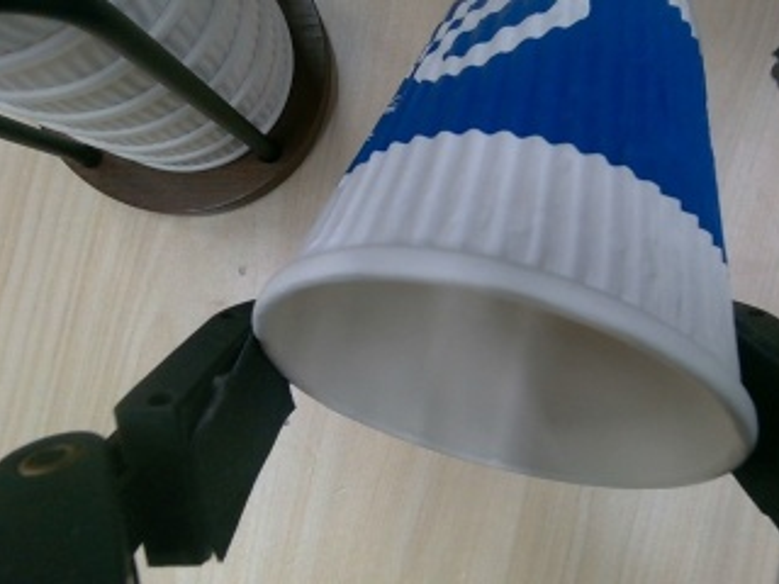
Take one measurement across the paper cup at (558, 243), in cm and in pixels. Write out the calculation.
Physical size ≈ 4.9 cm
Edge pixels: (307, 243), (721, 243)
Size in pixels = 721 − 307 = 414 px
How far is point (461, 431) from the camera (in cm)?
10.3
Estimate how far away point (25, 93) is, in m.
0.109
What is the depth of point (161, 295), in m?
0.200
